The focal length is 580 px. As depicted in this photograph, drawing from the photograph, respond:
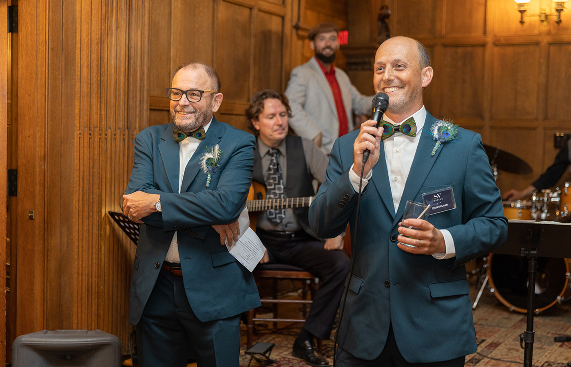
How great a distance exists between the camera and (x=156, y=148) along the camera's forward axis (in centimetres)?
254

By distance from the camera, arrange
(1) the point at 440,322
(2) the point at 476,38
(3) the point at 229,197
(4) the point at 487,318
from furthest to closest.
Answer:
(2) the point at 476,38, (4) the point at 487,318, (3) the point at 229,197, (1) the point at 440,322

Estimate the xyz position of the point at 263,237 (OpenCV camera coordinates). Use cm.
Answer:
(-15, 38, 410)

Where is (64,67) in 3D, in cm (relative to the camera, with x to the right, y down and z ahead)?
(-123, -64, 322)

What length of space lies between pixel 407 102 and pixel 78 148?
2.02 metres

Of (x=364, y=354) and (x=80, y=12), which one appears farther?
(x=80, y=12)

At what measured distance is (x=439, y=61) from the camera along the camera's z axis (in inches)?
269

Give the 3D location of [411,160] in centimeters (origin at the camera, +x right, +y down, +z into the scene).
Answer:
(42, -8, 195)

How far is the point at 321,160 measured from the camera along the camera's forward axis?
4086 millimetres

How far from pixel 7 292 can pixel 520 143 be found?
5.38 m

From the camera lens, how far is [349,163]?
1983 mm

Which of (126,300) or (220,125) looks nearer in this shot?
(220,125)

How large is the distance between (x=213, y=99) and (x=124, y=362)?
188 cm

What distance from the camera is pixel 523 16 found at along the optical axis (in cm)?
640

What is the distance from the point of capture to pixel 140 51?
3.45 meters

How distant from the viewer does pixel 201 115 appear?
99.3 inches

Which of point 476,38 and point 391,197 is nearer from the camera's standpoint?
point 391,197

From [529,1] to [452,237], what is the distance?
18.1 feet

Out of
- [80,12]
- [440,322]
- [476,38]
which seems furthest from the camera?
[476,38]

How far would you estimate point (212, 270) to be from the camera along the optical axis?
2.44m

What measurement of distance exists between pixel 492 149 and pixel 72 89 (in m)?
3.59

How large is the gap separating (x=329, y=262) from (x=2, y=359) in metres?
2.02

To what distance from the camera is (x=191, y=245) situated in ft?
7.94
